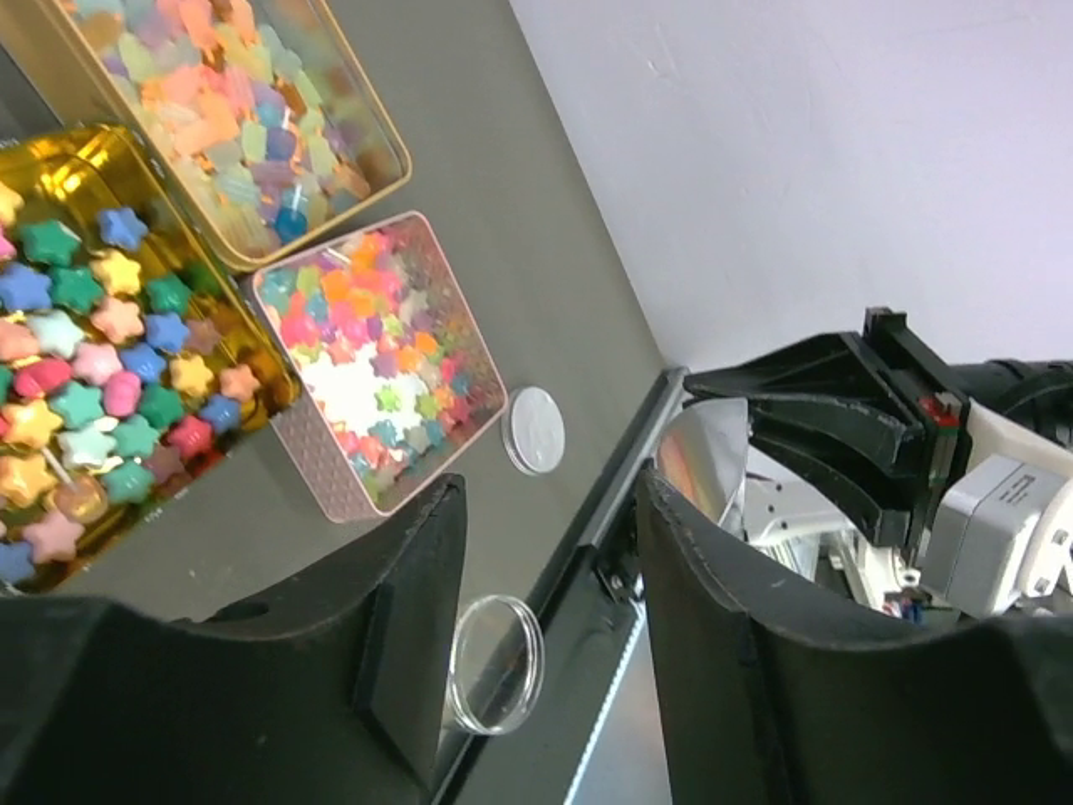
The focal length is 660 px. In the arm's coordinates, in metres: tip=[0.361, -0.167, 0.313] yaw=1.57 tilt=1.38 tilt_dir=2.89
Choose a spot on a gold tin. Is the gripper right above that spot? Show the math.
Gold tin: pixel (46, 41)
Going straight down, the gripper lands at: (89, 581)
Offset right in the image ≈ -0.091 m
Offset up in the image ≈ 0.246 m
Image right, in the arm's axes = (cos(yaw), sin(yaw)) = (cos(1.57), sin(1.57)) = (0.001, 1.000)
Image up, in the arm's axes = (-sin(yaw), cos(yaw)) = (-1.000, 0.001)
Move = offset right * image right + offset up * image up = -0.091 * (0.001, 1.000) + 0.246 * (-1.000, 0.001) = (-0.246, -0.091) m
New position = tip + move = (0.361, -0.167) + (-0.246, -0.091) = (0.115, -0.258) m
Length of the move = sqrt((-0.246)^2 + (-0.091)^2) = 0.262 m
Lined up (within 0.02 m)? 0.262 >= 0.02, so no
